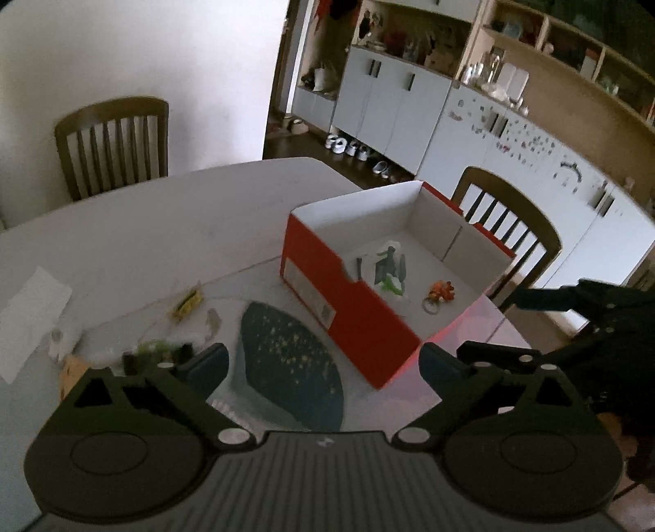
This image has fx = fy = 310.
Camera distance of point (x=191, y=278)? 387 millimetres
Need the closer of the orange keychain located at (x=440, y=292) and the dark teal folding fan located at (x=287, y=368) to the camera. The dark teal folding fan
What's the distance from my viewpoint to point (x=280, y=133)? 2679 millimetres
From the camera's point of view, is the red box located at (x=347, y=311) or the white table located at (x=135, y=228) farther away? The white table
